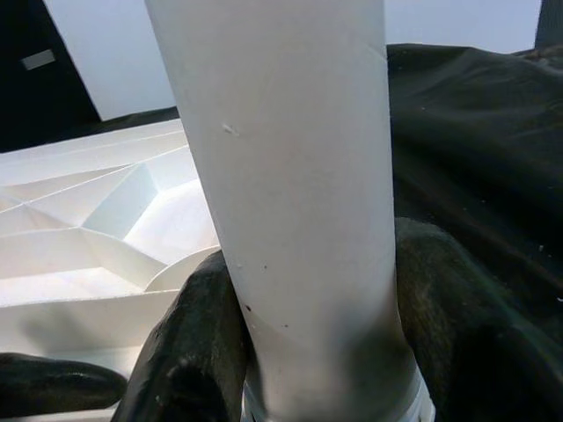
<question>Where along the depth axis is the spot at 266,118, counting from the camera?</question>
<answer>About 5.3 centimetres from the camera.</answer>
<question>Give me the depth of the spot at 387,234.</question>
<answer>Depth: 6.5 centimetres.</answer>
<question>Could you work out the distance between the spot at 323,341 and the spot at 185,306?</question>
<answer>Best guess: 2.7 centimetres.</answer>
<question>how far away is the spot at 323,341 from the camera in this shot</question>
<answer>6.7 centimetres or so.</answer>
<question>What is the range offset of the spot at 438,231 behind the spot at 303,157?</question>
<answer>The spot at 438,231 sits 2.0 centimetres further back.</answer>
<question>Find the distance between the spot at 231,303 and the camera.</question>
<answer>About 6.9 centimetres.</answer>
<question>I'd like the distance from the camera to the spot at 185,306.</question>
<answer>6.6 centimetres.</answer>
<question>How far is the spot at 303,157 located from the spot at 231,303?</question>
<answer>~3.3 centimetres</answer>
